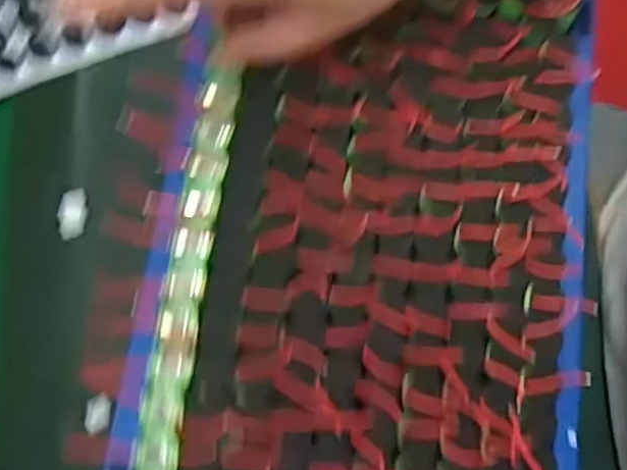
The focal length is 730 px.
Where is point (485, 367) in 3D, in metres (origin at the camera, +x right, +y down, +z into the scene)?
(0.076, 0.058, 0.314)

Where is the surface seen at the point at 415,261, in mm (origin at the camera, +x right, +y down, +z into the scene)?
(47, 12, 326)

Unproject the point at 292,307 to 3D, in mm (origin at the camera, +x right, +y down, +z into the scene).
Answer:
(-8, 32, 326)

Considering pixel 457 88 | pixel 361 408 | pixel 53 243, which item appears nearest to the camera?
pixel 361 408

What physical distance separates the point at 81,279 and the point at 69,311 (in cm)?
1.8

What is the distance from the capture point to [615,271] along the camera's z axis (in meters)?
0.378

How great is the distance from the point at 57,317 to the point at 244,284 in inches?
6.02

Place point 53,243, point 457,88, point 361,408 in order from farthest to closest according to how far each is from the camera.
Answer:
point 53,243
point 457,88
point 361,408

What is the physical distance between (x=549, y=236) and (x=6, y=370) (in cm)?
30.3

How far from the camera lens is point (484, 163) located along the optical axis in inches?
13.18

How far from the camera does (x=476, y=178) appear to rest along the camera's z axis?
1.091 ft

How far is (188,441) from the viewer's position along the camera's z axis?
0.316 meters

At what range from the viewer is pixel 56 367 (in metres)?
0.427

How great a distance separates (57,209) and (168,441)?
0.586 feet

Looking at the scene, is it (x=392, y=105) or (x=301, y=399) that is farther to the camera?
(x=392, y=105)

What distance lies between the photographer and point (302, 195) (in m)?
0.336

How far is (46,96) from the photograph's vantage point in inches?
17.09

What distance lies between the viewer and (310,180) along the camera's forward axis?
0.337 meters

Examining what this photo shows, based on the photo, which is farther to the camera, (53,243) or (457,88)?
(53,243)

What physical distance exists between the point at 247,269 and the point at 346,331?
5.2 cm

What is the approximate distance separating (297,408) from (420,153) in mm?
127

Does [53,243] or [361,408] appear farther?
[53,243]

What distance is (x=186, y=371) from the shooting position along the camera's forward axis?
1.077 feet
